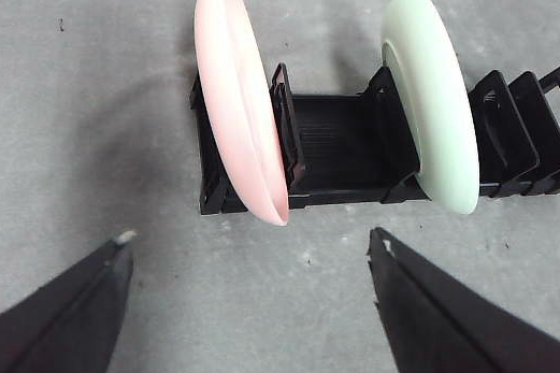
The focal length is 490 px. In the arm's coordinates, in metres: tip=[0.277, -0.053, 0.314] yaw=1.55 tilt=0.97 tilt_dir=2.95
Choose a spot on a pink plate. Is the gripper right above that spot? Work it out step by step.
Pink plate: at (228, 58)
Spot straight below the gripper: below the picture
Error right in the picture ≈ 0.009 m
Error up in the picture ≈ 0.151 m
Picture right, in the arm's axes = (cos(yaw), sin(yaw)) = (cos(1.55), sin(1.55)) = (0.021, 1.000)
Picture up, in the arm's axes = (-sin(yaw), cos(yaw)) = (-1.000, 0.021)
Move = error right × picture right + error up × picture up = 0.009 × (0.021, 1.000) + 0.151 × (-1.000, 0.021) = (-0.151, 0.012) m
Goal = tip + move = (0.277, -0.053) + (-0.151, 0.012) = (0.126, -0.041) m
Length of the move = √((-0.151)² + 0.012²) = 0.151 m
Lined up (within 0.02 m)? 0.151 ≥ 0.02, so no
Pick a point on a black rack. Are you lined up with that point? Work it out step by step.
Black rack: at (347, 144)
Spot straight below the gripper: below the picture
Error right in the picture ≈ 0.163 m
Error up in the picture ≈ 0.218 m
Picture right, in the arm's axes = (cos(yaw), sin(yaw)) = (cos(1.55), sin(1.55)) = (0.021, 1.000)
Picture up, in the arm's axes = (-sin(yaw), cos(yaw)) = (-1.000, 0.021)
Move = error right × picture right + error up × picture up = 0.163 × (0.021, 1.000) + 0.218 × (-1.000, 0.021) = (-0.215, 0.168) m
Goal = tip + move = (0.277, -0.053) + (-0.215, 0.168) = (0.062, 0.115) m
Length of the move = √((-0.215)² + 0.168²) = 0.273 m
Lined up (within 0.02 m)? 0.273 ≥ 0.02, so no
